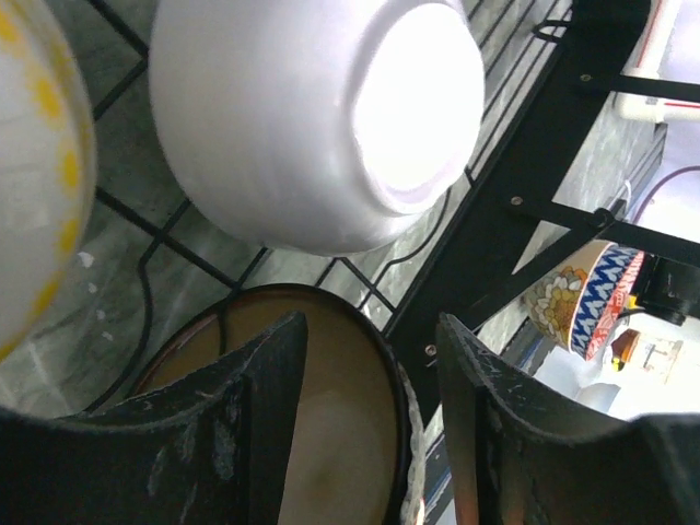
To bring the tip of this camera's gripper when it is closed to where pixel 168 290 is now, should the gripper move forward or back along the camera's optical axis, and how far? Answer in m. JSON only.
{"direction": "forward", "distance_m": 0.034}

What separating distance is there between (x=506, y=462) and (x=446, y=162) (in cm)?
11.1

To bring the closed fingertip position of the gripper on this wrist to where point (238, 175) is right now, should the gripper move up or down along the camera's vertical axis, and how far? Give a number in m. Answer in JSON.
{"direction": "up", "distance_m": 0.041}

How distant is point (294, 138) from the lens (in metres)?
0.116

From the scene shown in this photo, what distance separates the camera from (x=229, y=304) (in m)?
0.178

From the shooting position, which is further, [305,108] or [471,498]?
[305,108]

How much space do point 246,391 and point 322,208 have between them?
0.058 m

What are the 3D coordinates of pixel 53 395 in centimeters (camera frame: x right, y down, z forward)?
(-9.9, 4.4, 16.5)

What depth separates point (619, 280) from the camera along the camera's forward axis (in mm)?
383

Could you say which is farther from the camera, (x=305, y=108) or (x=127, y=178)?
(x=127, y=178)

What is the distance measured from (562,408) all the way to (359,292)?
0.198 meters

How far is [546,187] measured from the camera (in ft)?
0.850

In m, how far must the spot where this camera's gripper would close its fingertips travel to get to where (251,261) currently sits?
0.077

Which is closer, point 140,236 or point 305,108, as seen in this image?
point 305,108

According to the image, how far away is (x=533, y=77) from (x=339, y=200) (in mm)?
275

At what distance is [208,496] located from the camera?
0.071 m

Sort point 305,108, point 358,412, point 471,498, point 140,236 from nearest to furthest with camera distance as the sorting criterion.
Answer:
point 471,498 → point 305,108 → point 358,412 → point 140,236

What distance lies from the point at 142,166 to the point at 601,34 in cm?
28.0

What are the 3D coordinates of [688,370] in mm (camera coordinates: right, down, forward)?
(655, 209, 854)

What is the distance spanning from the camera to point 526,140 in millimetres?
279

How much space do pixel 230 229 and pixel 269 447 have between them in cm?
7.1

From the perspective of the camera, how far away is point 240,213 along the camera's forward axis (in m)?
0.138

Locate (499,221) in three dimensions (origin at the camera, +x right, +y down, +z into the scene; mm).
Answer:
(85, -23, 261)

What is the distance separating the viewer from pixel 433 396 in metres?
0.238

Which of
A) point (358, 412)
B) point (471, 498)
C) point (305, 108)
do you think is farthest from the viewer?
point (358, 412)

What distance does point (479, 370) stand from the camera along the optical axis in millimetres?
93

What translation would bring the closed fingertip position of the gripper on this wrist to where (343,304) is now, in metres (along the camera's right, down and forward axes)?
(-0.008, -0.004, 0.009)
